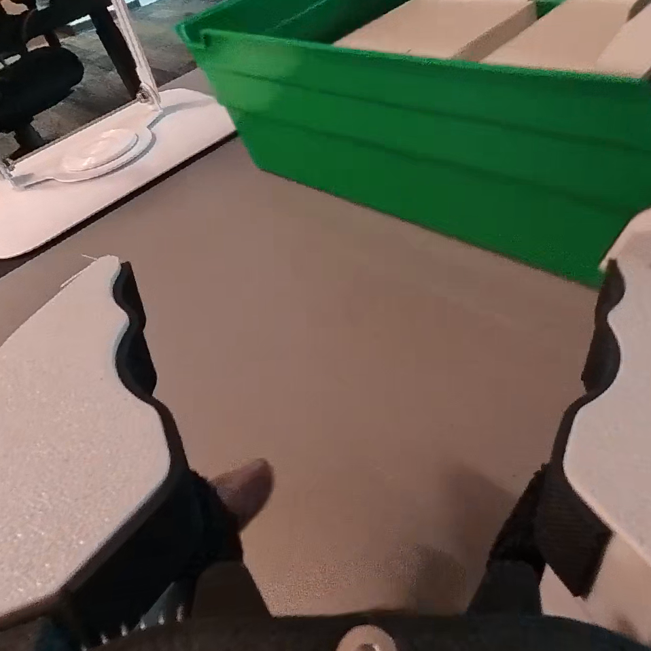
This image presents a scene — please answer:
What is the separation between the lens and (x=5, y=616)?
63mm

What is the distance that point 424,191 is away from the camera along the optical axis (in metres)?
0.263

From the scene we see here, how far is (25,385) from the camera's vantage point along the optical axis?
0.090 metres

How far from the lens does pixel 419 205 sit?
27.7 centimetres

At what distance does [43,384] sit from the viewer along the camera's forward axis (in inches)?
3.56

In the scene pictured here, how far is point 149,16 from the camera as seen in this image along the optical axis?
401.6 cm

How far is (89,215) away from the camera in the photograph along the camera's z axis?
395 millimetres

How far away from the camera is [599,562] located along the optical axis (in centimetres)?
6.6
